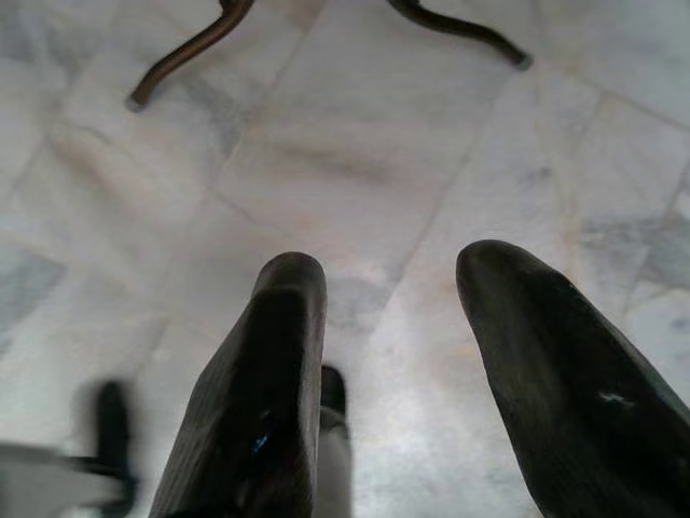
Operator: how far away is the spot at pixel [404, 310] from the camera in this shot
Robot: 66.0 cm.
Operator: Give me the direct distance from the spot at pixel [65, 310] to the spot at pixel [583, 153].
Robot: 85.2 cm.
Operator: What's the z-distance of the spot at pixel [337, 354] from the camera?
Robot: 65.2 cm.
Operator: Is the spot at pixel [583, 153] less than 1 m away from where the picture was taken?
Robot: Yes.
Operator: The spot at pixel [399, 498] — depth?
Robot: 62.7 cm.
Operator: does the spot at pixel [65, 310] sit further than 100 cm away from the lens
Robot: No.
